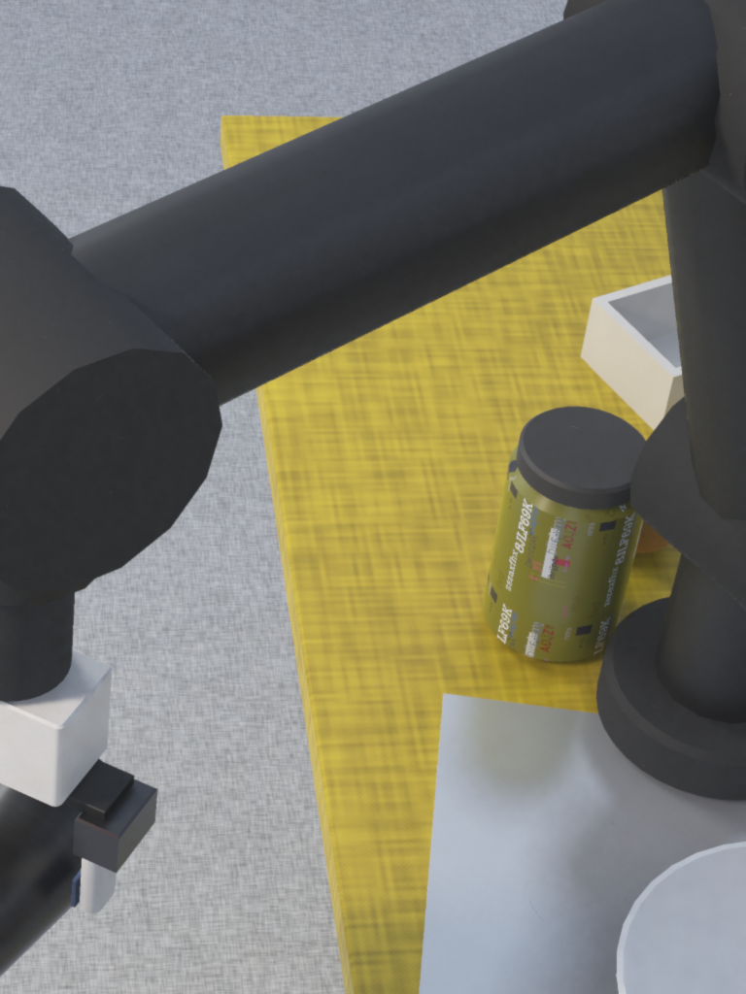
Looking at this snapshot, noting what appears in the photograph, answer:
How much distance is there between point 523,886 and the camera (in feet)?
4.00

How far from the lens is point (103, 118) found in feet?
10.56

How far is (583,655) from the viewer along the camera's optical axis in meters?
1.34

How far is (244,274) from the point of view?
82.3 centimetres

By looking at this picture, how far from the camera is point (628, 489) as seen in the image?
126.8cm

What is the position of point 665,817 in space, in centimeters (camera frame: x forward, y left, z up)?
(126.6, -15.7, -17.2)

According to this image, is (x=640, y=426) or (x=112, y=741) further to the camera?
(x=112, y=741)

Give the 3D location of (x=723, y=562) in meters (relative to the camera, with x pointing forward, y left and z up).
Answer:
(1.189, -0.176, -0.033)

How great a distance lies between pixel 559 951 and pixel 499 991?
0.04m

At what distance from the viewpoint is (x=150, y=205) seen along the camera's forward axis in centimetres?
84.3

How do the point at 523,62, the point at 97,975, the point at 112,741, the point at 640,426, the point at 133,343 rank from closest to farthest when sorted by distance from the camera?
the point at 133,343 → the point at 523,62 → the point at 640,426 → the point at 97,975 → the point at 112,741

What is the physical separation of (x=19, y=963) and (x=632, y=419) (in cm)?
94.3

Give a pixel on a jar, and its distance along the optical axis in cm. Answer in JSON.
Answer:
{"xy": [564, 535], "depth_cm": 127.7}

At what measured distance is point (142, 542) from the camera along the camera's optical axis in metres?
0.83

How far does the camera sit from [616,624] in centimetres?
135.1

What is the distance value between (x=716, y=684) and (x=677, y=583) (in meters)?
0.06

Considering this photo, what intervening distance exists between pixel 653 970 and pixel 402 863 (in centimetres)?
14.7

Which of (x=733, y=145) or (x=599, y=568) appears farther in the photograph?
(x=599, y=568)
